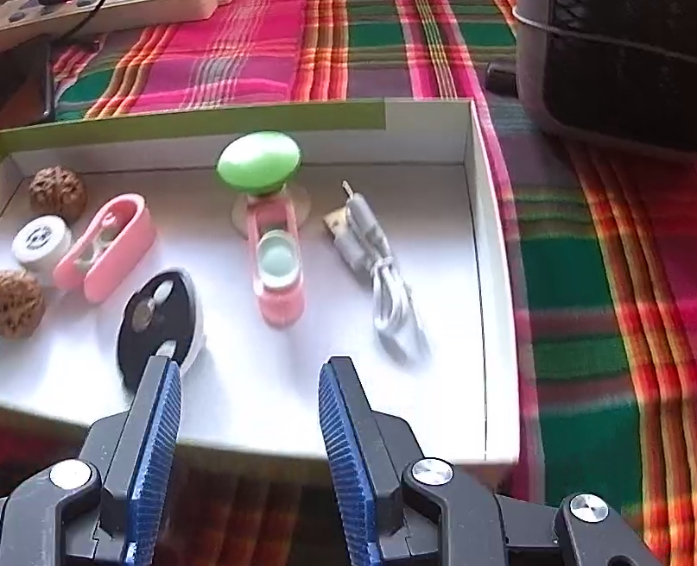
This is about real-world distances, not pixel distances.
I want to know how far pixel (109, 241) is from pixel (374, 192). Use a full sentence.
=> The direct distance between pixel (109, 241) and pixel (374, 192) works out to 0.116 m.
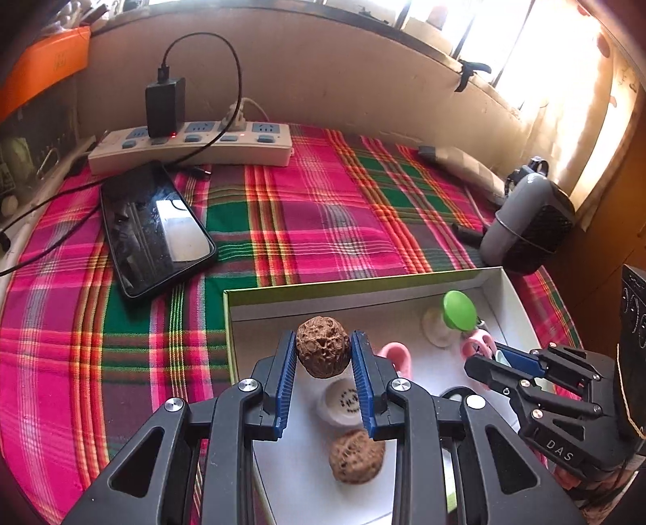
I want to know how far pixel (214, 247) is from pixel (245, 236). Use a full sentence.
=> The direct distance between pixel (214, 247) and pixel (245, 236) works out to 0.029 m.
